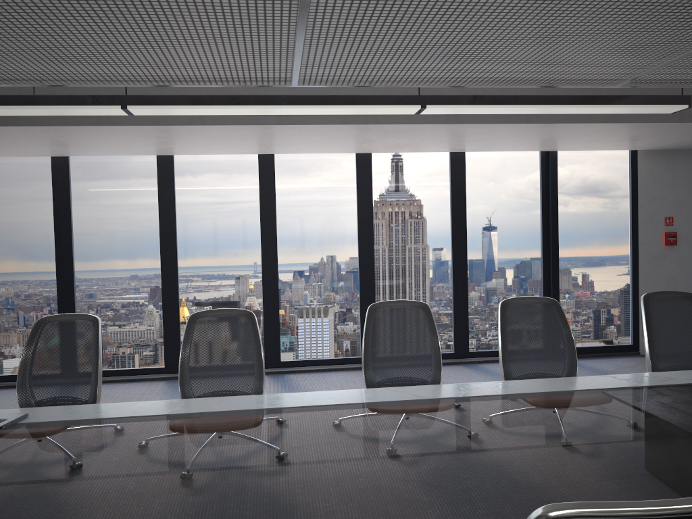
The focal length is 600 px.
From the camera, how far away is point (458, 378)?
21.4 feet

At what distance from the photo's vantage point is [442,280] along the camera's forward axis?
24.0 ft

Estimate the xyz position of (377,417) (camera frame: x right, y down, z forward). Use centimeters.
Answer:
(14, 72, 273)

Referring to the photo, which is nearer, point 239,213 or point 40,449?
point 40,449

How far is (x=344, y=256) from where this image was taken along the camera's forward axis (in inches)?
282

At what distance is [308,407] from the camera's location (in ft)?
9.62

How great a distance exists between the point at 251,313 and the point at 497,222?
4.57 meters

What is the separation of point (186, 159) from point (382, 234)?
2.45 m

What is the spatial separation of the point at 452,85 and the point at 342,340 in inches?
184

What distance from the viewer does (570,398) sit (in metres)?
2.96

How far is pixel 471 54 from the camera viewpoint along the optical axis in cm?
248

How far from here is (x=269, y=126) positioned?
511 centimetres

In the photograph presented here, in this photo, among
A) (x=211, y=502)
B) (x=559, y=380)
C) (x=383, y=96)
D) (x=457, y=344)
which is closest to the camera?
(x=211, y=502)

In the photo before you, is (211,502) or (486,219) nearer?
(211,502)

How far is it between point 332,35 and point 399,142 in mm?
4089

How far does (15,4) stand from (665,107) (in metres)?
4.19

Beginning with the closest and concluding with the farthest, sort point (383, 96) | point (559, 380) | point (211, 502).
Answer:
1. point (211, 502)
2. point (559, 380)
3. point (383, 96)

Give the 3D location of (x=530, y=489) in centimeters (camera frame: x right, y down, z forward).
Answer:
(59, 74, 192)

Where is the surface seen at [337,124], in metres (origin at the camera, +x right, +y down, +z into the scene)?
(-0.07, -1.16, 5.14)

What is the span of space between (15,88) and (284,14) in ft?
12.5

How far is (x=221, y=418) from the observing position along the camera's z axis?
9.12 ft

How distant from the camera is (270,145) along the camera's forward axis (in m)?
6.18

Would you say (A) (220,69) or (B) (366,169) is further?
(B) (366,169)
